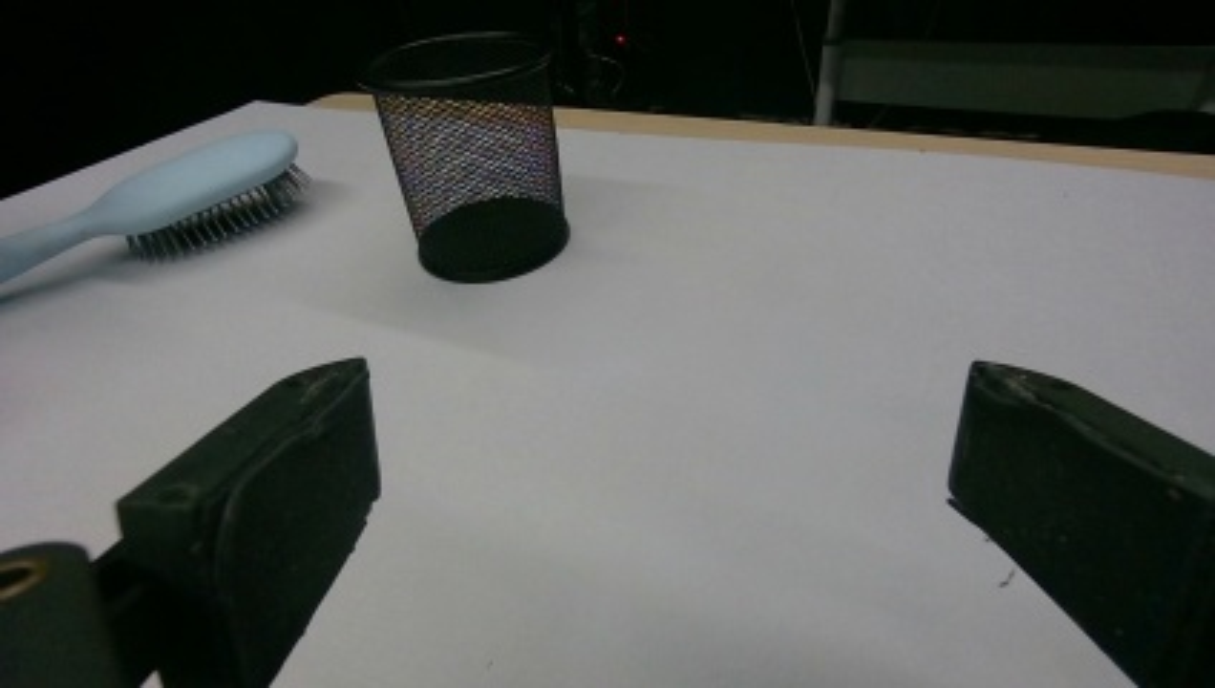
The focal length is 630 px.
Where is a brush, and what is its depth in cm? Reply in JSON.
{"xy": [199, 199], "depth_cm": 35.3}
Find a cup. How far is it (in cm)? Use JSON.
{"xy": [457, 87], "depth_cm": 25.4}
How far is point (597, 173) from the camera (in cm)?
40.4
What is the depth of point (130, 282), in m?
0.348
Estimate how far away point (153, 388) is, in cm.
27.0
